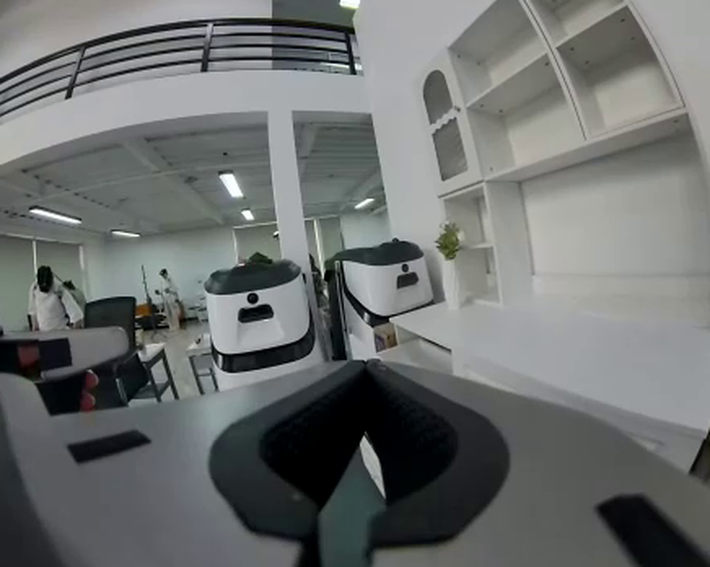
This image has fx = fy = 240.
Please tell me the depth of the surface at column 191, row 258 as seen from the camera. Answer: 202.1 in
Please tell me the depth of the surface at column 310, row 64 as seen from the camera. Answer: 79.3 in
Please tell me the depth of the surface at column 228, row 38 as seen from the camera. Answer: 66.4 in
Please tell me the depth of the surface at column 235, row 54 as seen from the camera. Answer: 69.0 in
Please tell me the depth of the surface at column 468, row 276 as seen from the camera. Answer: 45.6 in
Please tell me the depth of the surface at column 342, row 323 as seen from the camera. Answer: 64.0 in
